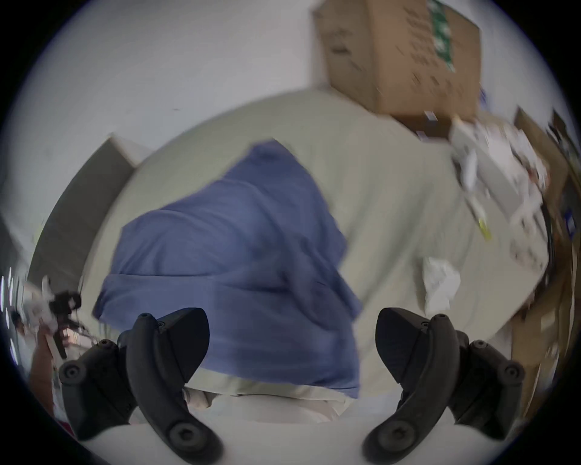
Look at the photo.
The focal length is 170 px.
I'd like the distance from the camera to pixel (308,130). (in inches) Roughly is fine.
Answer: 16 in
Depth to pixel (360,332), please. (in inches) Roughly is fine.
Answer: 6 in
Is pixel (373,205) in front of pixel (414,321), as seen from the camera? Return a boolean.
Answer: False
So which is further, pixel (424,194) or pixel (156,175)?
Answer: Pixel (156,175)
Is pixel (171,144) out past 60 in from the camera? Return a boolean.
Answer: False
